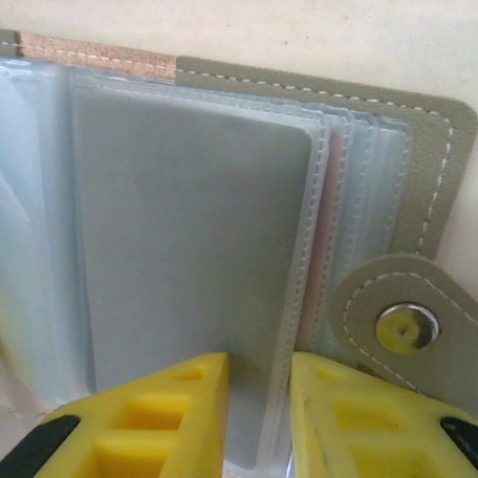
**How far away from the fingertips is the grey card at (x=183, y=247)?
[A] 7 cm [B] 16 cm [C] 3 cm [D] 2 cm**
[C]

